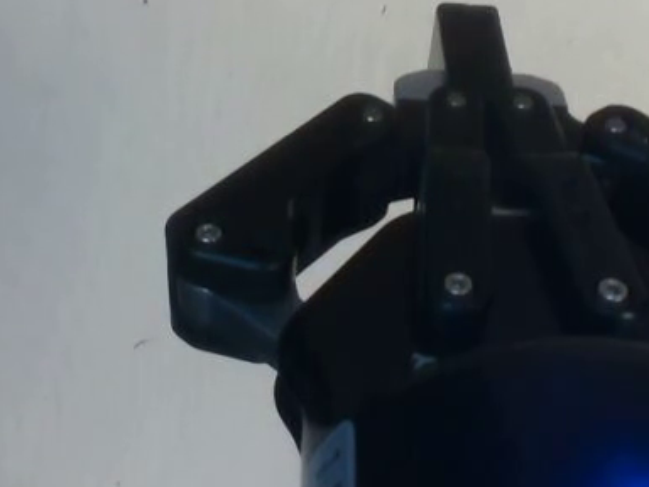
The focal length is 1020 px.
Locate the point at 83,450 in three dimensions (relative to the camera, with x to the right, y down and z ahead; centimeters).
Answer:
(-15.3, 13.2, 65.9)

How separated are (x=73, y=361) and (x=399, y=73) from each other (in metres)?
0.261

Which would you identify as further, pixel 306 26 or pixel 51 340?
pixel 51 340

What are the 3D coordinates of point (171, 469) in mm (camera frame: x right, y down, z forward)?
(-100, 147, 676)

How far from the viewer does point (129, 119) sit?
52.4 cm

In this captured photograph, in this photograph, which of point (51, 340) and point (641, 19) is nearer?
point (641, 19)

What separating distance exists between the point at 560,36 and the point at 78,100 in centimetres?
24.6

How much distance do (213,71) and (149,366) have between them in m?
0.201

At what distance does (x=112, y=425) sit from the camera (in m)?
0.649

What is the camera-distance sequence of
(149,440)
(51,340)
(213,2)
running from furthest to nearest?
(149,440)
(51,340)
(213,2)

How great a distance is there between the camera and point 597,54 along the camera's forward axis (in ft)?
1.742

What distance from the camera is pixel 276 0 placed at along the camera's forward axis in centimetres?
49.5

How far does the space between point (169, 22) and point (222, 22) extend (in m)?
0.025

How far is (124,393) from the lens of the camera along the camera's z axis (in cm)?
63.4

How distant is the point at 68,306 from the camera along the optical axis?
0.591 meters

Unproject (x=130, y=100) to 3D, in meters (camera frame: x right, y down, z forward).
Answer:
(-0.098, -0.072, 0.518)

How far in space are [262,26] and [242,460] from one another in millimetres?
306

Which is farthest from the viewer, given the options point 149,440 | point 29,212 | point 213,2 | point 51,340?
point 149,440

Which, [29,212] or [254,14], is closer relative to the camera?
[254,14]

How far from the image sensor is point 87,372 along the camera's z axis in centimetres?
62.1

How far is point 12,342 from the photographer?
0.602 m

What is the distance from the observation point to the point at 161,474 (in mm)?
679

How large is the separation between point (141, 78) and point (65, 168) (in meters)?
0.067
